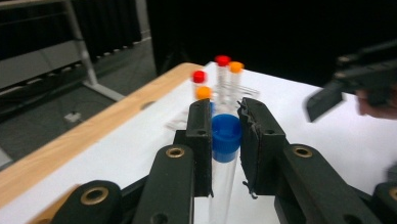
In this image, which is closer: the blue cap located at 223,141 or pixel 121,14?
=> blue cap located at 223,141
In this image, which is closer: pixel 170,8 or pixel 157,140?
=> pixel 157,140
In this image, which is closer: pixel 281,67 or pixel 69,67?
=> pixel 281,67
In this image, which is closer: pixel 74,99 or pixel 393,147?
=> pixel 393,147
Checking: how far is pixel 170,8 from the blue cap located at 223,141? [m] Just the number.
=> 1.42
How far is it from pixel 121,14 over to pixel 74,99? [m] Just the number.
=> 1.13
